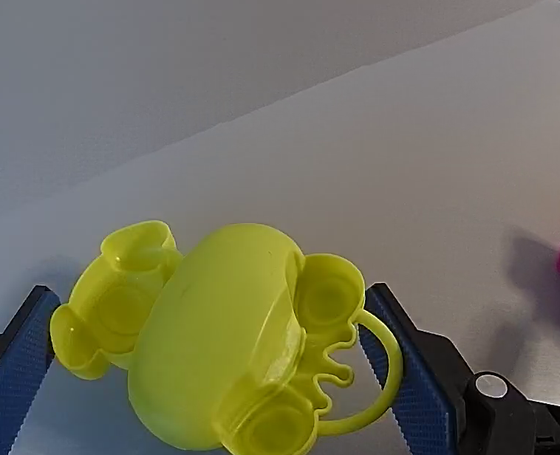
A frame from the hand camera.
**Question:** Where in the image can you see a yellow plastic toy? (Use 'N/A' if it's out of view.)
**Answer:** <210, 343>

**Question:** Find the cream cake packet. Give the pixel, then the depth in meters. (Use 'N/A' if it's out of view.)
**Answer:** N/A

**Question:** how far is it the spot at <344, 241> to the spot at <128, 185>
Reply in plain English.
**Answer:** Best guess: 0.086 m.

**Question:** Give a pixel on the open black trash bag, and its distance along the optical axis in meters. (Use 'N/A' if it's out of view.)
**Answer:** N/A

